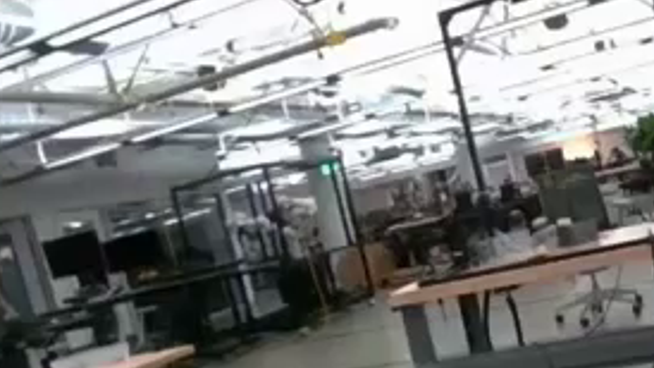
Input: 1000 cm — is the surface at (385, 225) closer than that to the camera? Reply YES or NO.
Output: YES
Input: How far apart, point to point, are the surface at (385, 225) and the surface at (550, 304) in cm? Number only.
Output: 229
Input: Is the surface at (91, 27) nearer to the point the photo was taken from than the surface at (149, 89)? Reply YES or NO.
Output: YES
